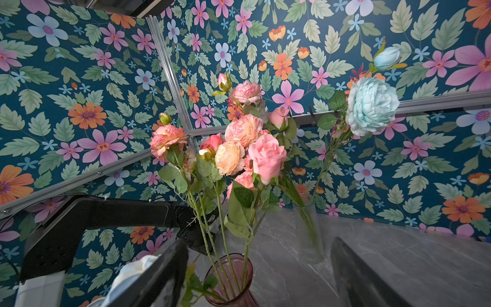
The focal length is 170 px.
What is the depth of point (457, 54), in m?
0.42
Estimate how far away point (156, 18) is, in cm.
82.4
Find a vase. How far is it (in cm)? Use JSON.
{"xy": [307, 229], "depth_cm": 52.6}
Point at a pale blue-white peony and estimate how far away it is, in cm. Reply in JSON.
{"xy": [372, 98], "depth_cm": 23.1}
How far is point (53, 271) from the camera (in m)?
0.29
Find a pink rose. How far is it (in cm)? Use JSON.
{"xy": [266, 152], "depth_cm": 22.2}
